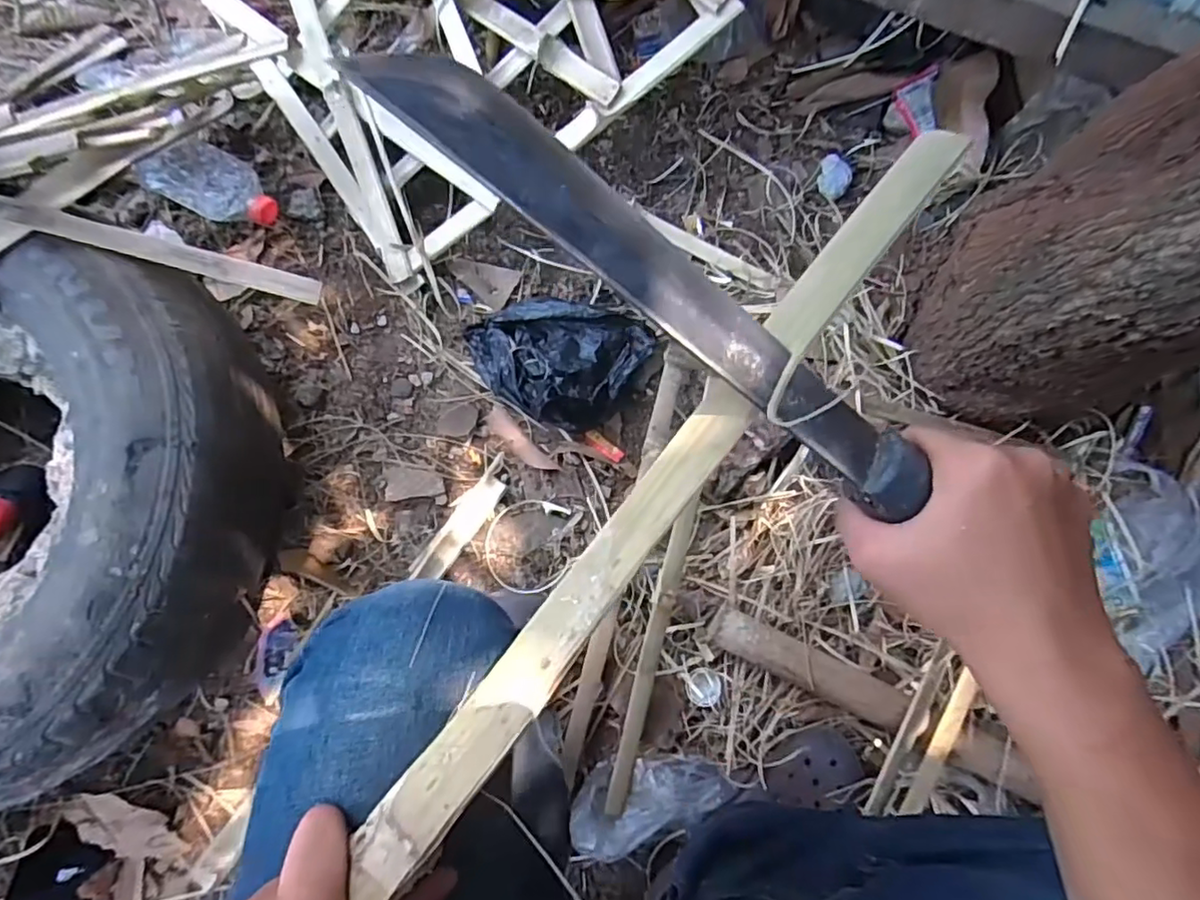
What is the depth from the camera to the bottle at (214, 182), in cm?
76.5
